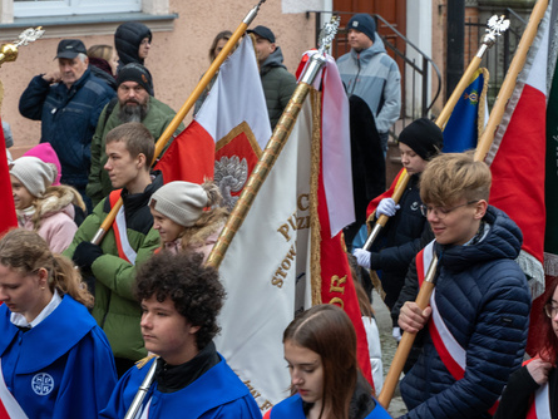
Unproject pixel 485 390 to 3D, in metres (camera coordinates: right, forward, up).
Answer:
(0.70, 4.71, -0.61)

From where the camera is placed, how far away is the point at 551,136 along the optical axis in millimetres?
5696

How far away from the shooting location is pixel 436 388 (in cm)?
495

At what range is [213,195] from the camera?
600 centimetres

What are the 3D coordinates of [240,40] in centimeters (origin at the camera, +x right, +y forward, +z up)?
(-21, 762, 91)

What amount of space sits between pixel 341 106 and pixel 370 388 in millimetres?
1988

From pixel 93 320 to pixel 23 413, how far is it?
0.39 meters

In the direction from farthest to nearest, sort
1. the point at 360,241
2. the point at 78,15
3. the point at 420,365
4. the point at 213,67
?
the point at 78,15 → the point at 360,241 → the point at 213,67 → the point at 420,365

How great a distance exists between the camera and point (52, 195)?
6.83 m

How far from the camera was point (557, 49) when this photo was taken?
18.9ft

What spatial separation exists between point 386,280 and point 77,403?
331 centimetres

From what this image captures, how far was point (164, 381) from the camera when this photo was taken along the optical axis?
13.7 ft

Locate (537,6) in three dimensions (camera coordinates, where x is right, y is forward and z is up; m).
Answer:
(1.05, 5.67, 0.82)

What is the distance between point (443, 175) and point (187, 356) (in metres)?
1.24

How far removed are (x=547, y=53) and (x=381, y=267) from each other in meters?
2.05

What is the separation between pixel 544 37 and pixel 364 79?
228 inches

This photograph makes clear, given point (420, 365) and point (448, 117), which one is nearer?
point (420, 365)

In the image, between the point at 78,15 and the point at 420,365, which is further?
the point at 78,15

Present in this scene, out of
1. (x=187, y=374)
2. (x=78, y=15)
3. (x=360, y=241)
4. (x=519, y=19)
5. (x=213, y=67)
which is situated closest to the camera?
(x=187, y=374)

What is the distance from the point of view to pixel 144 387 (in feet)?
13.8

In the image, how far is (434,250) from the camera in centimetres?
507

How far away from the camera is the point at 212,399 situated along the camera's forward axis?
4.09 m
